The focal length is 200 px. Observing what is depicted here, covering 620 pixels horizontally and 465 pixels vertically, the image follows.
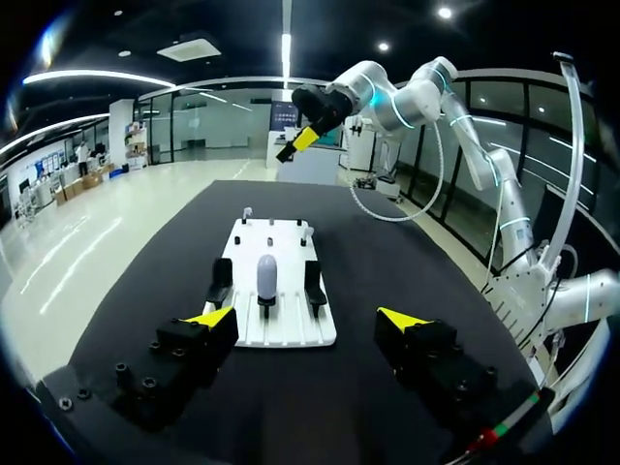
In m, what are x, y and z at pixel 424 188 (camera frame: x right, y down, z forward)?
(1.795, -0.765, 2.872)

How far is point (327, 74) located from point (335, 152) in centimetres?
281.9

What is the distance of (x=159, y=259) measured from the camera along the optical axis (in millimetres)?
285

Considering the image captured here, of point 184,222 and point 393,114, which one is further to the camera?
point 184,222

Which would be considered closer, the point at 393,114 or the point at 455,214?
the point at 393,114

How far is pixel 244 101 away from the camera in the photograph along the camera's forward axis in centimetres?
388.7

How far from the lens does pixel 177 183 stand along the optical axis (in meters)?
2.72

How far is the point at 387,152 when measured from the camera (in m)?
2.80

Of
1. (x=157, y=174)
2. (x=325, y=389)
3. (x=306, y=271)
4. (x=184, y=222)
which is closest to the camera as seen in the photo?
(x=325, y=389)

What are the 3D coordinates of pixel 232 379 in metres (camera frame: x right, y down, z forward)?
(-0.077, 0.138, 0.149)

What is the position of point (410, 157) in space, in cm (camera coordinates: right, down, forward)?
(173.6, -140.5, 316.4)

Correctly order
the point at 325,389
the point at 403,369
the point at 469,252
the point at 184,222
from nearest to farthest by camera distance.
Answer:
the point at 403,369 < the point at 325,389 < the point at 184,222 < the point at 469,252

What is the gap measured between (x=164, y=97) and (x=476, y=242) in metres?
7.12

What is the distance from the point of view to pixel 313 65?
10.354ft

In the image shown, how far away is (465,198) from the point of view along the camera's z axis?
203.4cm

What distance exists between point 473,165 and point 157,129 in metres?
6.28

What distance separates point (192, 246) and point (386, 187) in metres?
2.94

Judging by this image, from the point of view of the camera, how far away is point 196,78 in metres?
3.20

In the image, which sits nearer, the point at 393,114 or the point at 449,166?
the point at 393,114

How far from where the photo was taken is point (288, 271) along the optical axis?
30.1 cm

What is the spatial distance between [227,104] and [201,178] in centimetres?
239.7

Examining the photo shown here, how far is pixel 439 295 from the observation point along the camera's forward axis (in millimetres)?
283

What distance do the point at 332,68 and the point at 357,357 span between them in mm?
4756
